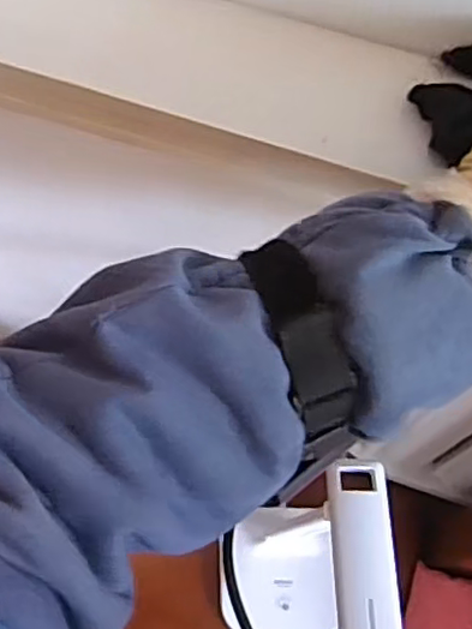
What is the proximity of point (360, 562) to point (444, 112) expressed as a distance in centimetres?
30.9

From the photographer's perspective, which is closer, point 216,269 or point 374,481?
point 216,269

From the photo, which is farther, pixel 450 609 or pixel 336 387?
pixel 450 609

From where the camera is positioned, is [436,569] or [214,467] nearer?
[214,467]

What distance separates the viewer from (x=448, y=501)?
867mm

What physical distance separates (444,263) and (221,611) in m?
0.675

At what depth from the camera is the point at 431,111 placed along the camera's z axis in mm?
406

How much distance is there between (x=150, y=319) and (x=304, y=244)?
67 millimetres

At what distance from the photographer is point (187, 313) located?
0.854 ft

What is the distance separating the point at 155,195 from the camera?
2.479 ft

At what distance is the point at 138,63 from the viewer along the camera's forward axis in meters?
0.419

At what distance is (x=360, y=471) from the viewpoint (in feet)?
1.879

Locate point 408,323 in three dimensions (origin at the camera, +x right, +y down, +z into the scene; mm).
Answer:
(60, 4, 270)

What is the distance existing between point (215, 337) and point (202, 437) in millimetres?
36

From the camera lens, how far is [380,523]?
0.544m

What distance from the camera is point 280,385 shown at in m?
0.267

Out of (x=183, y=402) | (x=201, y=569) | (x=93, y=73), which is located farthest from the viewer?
(x=201, y=569)

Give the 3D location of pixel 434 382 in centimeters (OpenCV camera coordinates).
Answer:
(7.5, 2.7, 29.1)

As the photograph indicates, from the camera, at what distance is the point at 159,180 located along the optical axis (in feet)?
2.453

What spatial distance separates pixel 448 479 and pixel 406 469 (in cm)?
5.1

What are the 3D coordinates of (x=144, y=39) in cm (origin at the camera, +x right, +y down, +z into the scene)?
(-5.2, -15.2, 42.4)

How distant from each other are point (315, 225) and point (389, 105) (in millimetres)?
147

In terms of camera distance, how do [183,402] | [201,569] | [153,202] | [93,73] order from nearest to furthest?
[183,402], [93,73], [153,202], [201,569]
